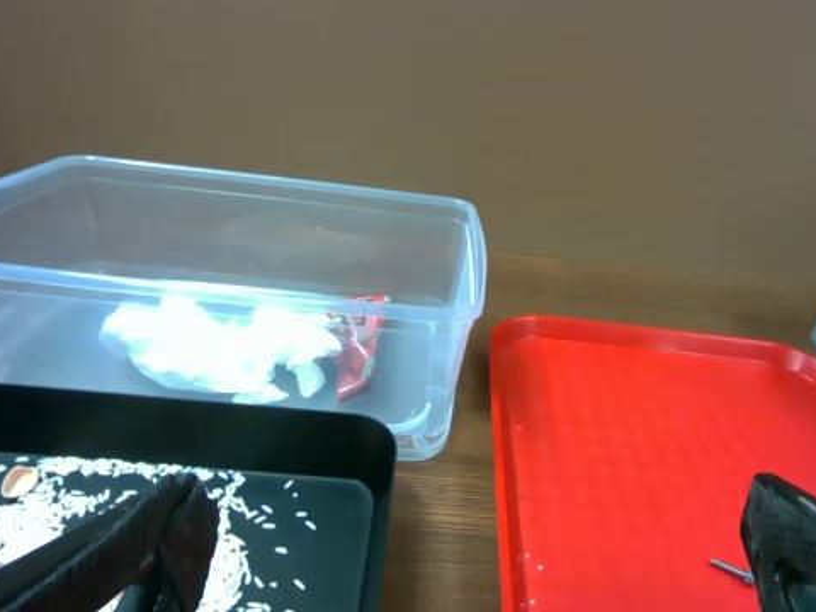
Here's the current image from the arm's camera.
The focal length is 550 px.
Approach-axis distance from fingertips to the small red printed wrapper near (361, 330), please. roughly 7.3 in
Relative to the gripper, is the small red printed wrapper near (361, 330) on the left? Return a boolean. true
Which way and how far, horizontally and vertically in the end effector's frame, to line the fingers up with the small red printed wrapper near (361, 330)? 2.5 in left, 2.6 in down
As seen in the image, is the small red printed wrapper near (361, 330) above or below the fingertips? above
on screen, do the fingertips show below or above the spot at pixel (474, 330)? below
